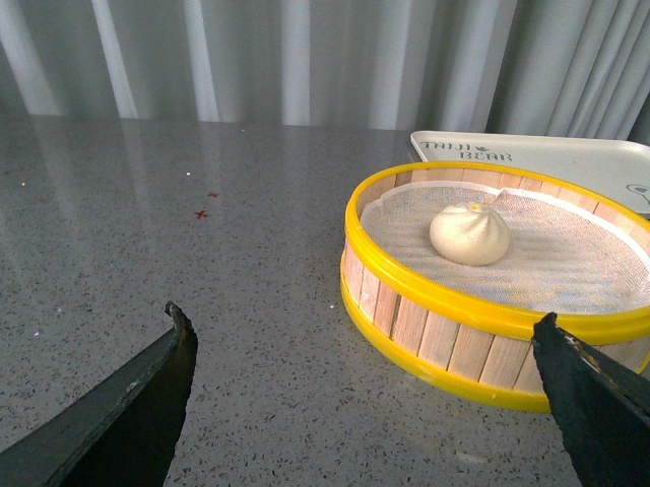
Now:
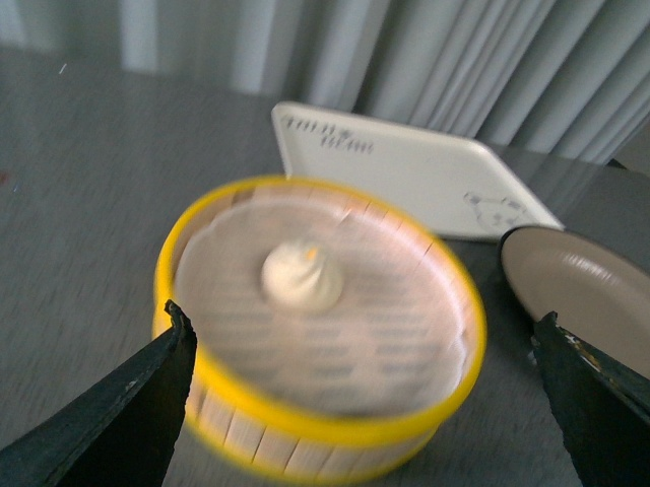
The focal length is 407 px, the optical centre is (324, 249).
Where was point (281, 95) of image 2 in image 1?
[415, 129]
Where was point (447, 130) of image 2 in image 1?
[593, 135]
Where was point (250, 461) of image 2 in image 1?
[444, 370]
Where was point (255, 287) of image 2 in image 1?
[424, 247]
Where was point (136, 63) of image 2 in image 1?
[294, 120]
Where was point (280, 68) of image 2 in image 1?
[414, 102]
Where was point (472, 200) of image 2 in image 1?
[638, 189]
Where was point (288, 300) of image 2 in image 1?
[459, 248]
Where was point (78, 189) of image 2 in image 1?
[266, 198]
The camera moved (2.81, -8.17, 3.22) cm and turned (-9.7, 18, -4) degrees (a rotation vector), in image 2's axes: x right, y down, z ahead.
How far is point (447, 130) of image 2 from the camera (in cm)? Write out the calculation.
Same point in image 1: (593, 135)
Lens distortion: small
Corrected for the turn = (593, 135) rotated by (9.7, -18, 4) degrees = (454, 92)
Shift in y = 92 - 130 = -38 px
Pixels from centre = 92 - 249 = -157 px
Depth = (focal length · move down - pixels from centre · move ahead) / shift = (407 · (-8.17) - (-157) · 3.22) / (-38) = (-3325.19 - (-505.54)) / (-38) = -2819.65 / (-38) = 74.2 cm
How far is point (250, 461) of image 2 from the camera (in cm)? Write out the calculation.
Same point in image 1: (444, 370)
Lens distortion: small
Corrected for the turn = (444, 370) rotated by (9.7, -18, 4) degrees = (305, 298)
Shift in y = 298 - 461 = -163 px
Pixels from centre = 298 - 249 = 49 px
Depth = (focal length · move down - pixels from centre · move ahead) / shift = (407 · (-8.17) - 49 · 3.22) / (-163) = (-3325.19 - 157.78) / (-163) = -3482.97 / (-163) = 21.4 cm
